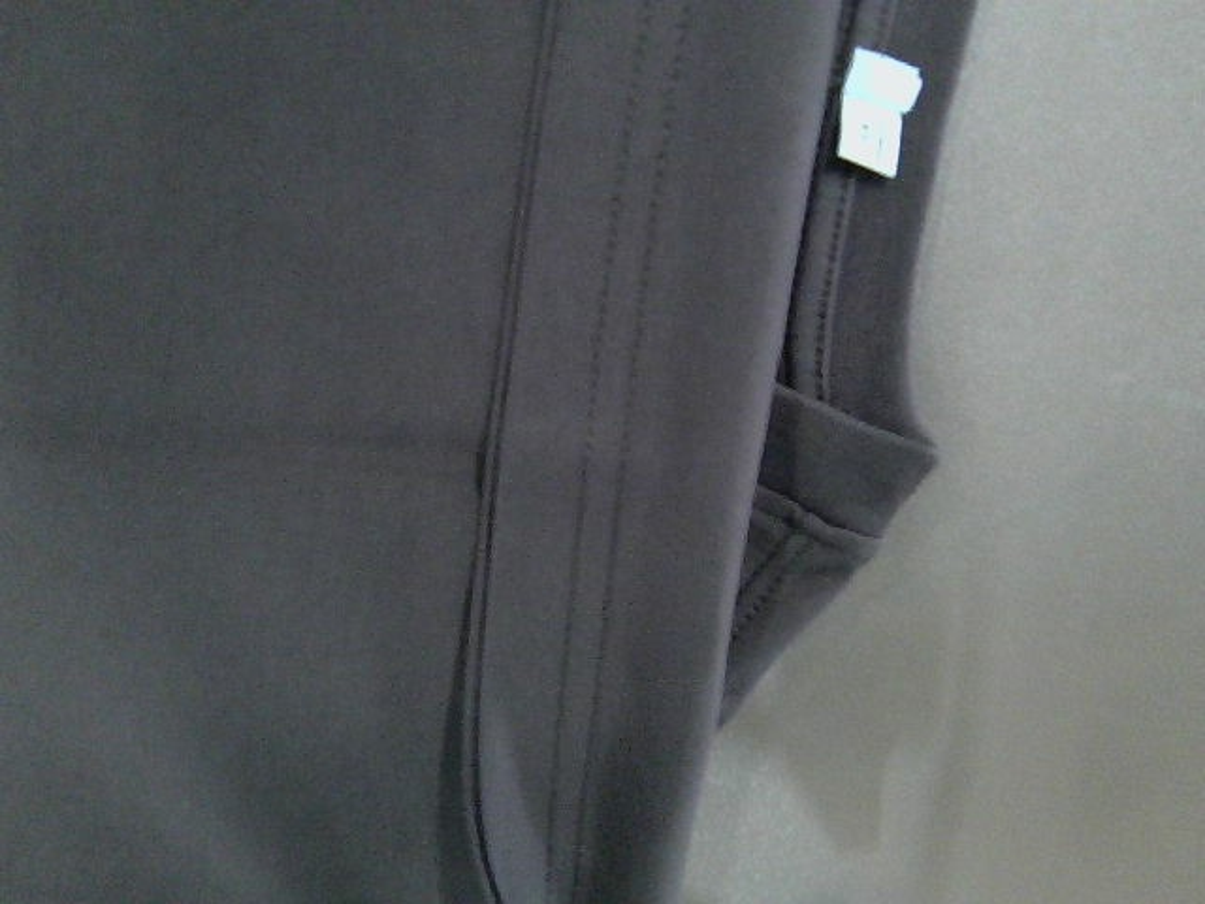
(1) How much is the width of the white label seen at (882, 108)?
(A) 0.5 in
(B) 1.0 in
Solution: A
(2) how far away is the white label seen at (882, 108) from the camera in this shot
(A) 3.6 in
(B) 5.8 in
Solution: B
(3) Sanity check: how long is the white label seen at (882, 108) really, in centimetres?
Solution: 1.9 cm
